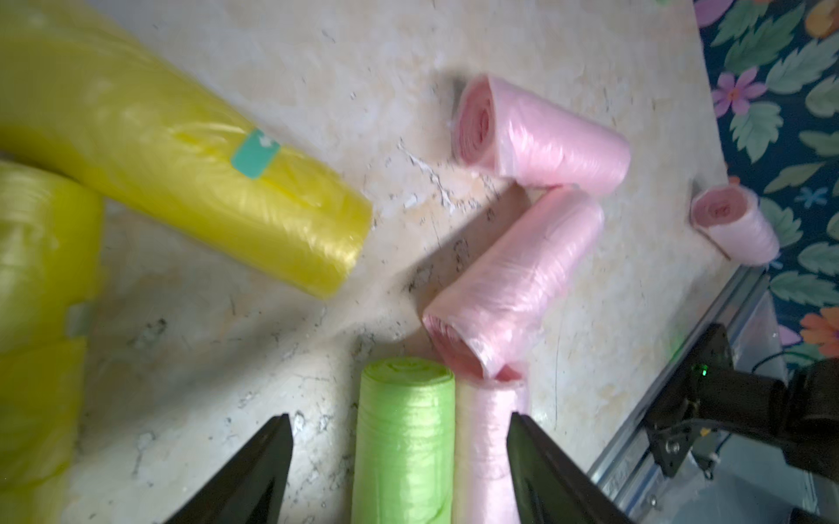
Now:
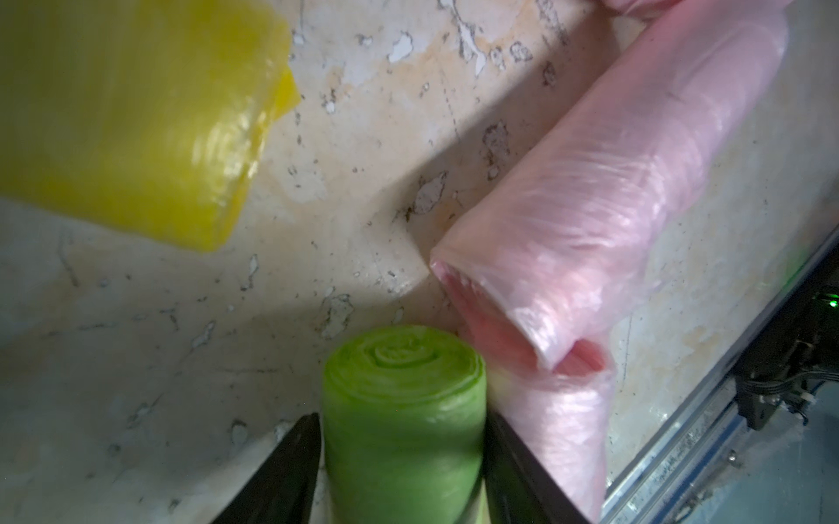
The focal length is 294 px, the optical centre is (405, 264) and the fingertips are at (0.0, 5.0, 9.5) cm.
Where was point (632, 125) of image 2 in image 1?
[527, 251]
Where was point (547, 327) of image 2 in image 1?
[486, 350]
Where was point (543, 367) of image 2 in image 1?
[486, 375]
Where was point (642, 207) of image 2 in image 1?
[532, 292]
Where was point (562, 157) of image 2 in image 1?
[493, 264]
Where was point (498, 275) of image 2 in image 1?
[461, 321]
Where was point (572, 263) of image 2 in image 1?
[497, 317]
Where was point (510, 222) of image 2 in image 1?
[467, 295]
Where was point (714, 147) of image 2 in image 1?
[570, 264]
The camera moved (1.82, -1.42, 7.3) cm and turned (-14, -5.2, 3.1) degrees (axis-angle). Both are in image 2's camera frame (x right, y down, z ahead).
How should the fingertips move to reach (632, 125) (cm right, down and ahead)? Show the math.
Match in image 1: (527, 251)
Lens distortion: small
With the camera's turn undone = (527, 251) rotated by (14, 5.2, -3.1) degrees = (563, 166)
Parallax in x = 563 - 632 = -69 px
Pixels from centre = 563 - 405 = 158 px
Depth = (focal length × move right - pixels from centre × move ahead) / parallax = (294 × 1.82 - 158 × 7.3) / (-69) = (535.08 - 1153.4) / (-69) = -618.32 / (-69) = 9.0 cm
Right of the camera ≈ 7.0 cm
Down from the camera ≈ -3.9 cm
From the fingertips = (right, down, depth) - fingertips = (7.0, -3.9, 9.0) - (0.0, 5.0, 9.5) = (7.0, -8.9, -0.5) cm
Between the fingers? no
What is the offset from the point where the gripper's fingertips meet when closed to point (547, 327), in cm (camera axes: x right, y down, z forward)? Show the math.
Match in image 1: (486, 350)
Lens distortion: small, but non-square pixels can throw off triangulation
Depth ≈ 7.7 cm
Right of the camera = (x - centre x) × depth / focal length = (547 - 405) × 7.7 / 294 = 3.7 cm
Down from the camera = (y - centre y) × depth / focal length = (327 - 264) × 7.7 / 294 = 1.7 cm
From the fingertips = (right, down, depth) - fingertips = (3.7, 1.7, 7.7) - (0.0, 5.0, 9.5) = (3.7, -3.3, -1.8) cm
Between the fingers? no
